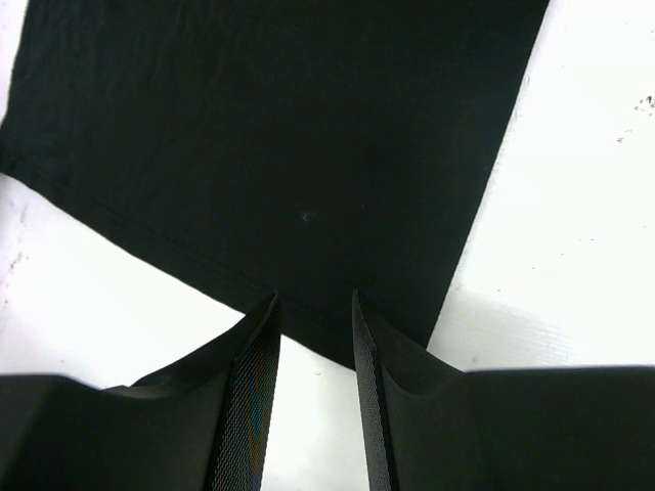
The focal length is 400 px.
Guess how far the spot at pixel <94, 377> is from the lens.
That's 30.1 centimetres.
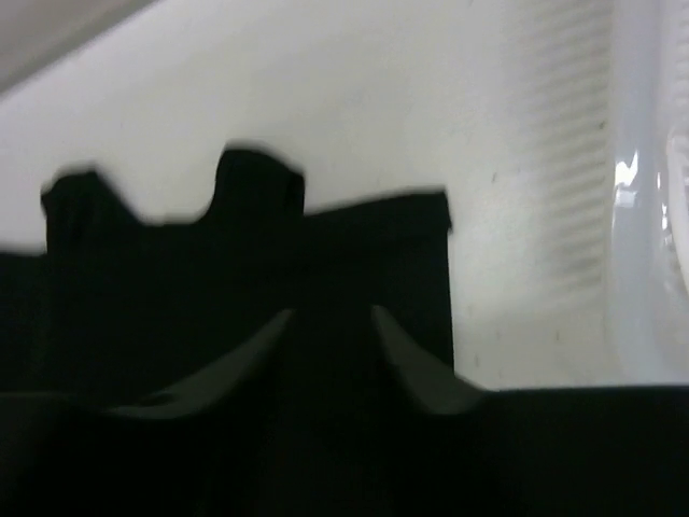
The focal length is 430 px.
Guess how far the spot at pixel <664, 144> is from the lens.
That's 21.4 centimetres.
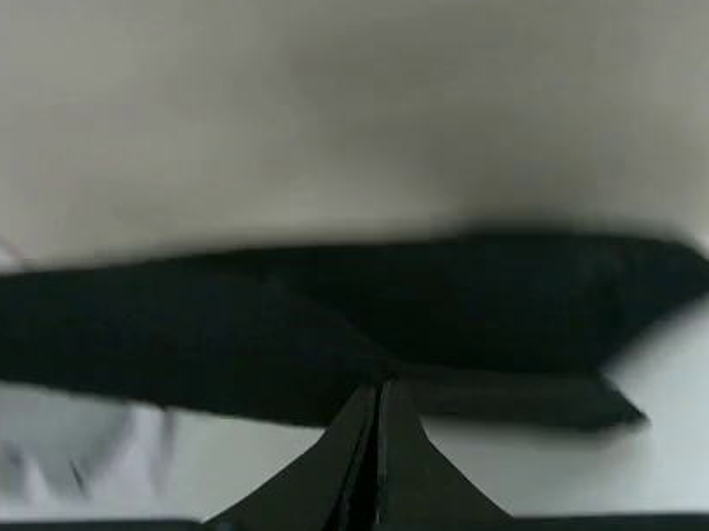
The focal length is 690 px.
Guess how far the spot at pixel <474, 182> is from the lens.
That's 63.3 centimetres.
